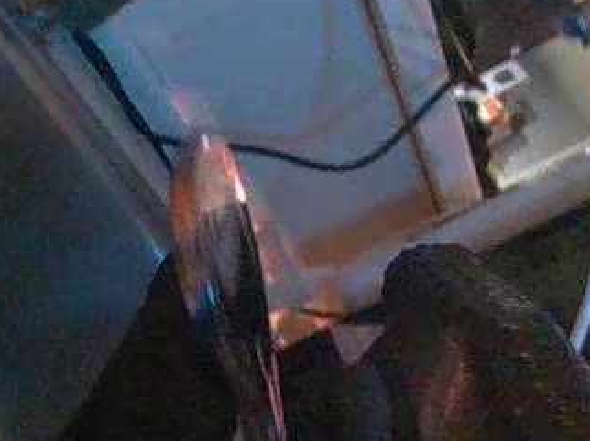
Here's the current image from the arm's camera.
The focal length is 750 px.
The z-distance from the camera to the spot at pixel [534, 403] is 7 cm.
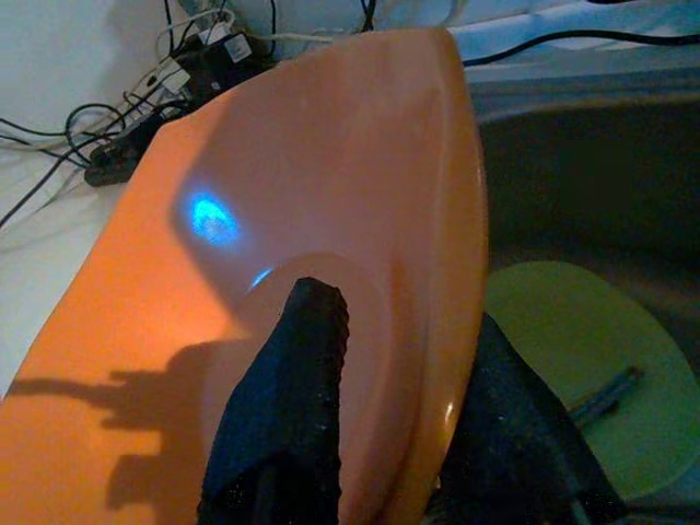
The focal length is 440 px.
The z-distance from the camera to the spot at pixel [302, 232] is 19 cm.
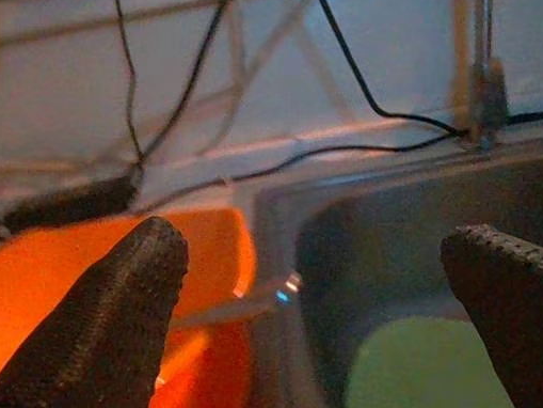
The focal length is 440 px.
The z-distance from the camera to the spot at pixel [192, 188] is 50 cm.
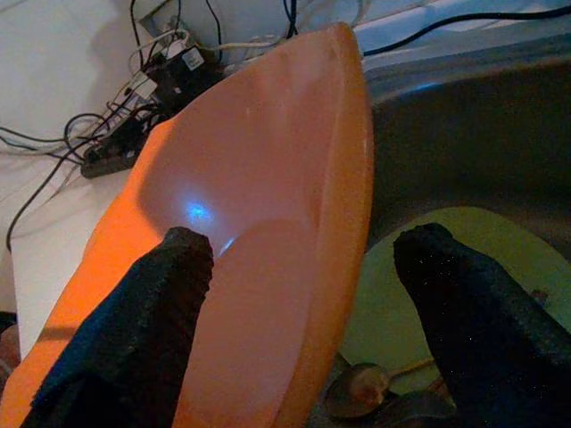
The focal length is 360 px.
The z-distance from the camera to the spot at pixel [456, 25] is 38 cm.
